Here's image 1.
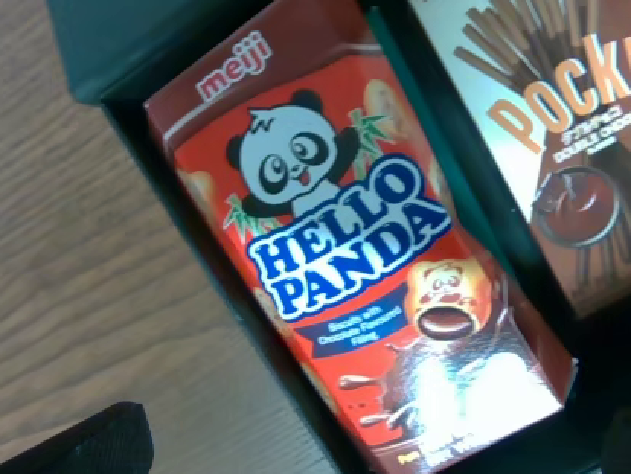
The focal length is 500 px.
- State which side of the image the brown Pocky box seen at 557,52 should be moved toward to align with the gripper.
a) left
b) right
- a) left
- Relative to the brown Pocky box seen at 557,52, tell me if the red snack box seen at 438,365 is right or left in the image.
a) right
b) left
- b) left
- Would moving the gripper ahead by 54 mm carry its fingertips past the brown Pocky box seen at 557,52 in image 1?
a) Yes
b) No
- b) No
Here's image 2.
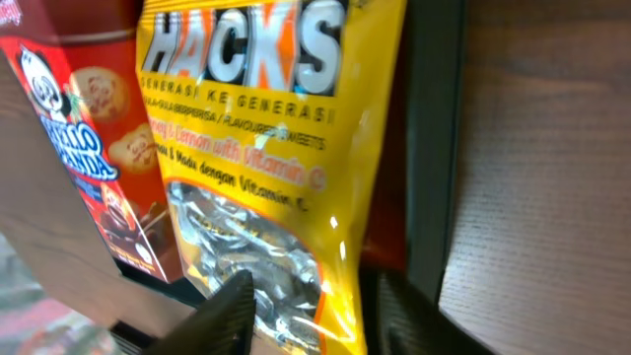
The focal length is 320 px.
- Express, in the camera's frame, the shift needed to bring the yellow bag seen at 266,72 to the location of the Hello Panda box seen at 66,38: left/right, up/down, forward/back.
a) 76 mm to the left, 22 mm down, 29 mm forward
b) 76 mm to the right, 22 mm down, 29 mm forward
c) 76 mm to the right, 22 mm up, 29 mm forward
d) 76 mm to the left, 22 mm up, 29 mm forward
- d) 76 mm to the left, 22 mm up, 29 mm forward
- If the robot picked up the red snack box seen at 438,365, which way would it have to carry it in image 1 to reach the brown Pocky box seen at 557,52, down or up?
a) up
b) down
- a) up
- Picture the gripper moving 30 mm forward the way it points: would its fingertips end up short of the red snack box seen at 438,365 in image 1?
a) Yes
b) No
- a) Yes
